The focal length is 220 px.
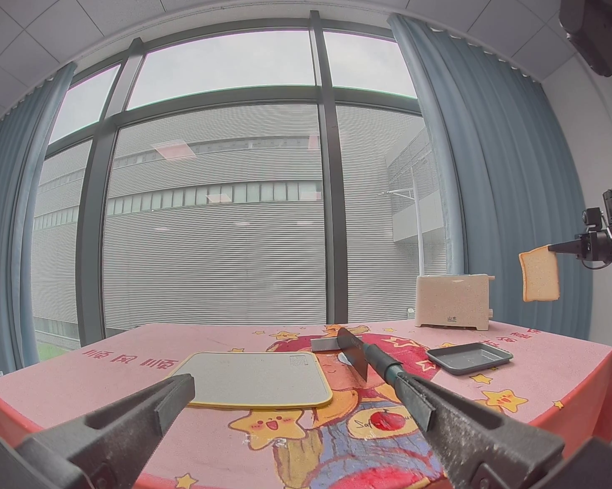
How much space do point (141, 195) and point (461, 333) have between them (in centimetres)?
161.5

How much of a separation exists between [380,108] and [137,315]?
1937mm

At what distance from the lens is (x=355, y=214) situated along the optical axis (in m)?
1.136

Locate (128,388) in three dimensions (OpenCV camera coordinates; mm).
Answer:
(-257, 206, 213)

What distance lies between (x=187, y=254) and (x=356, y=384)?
3.494ft

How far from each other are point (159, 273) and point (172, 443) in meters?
1.125

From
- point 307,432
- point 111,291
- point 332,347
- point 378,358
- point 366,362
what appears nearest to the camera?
point 307,432

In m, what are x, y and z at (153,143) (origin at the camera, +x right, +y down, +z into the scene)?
(-0.946, -0.672, 1.138)

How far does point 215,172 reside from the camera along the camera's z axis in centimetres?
113.4

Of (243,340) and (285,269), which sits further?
(285,269)

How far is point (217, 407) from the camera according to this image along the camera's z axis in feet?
0.689

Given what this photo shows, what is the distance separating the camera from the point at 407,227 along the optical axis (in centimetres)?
115.1

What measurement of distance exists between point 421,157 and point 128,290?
6.280 ft

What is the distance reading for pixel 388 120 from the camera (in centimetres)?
124.8

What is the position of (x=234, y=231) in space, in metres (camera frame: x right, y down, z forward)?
(-0.368, -0.072, 1.096)

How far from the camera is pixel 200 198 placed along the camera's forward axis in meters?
1.107

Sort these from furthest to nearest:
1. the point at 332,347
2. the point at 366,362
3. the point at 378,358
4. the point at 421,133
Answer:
1. the point at 421,133
2. the point at 332,347
3. the point at 366,362
4. the point at 378,358

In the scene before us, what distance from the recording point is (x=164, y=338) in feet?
1.536

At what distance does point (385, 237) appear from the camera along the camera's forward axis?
113.3 cm

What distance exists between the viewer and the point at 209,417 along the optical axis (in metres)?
0.189

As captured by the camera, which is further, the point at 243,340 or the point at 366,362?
the point at 243,340

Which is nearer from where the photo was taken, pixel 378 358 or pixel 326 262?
pixel 378 358

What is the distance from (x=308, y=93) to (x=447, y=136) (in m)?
0.815
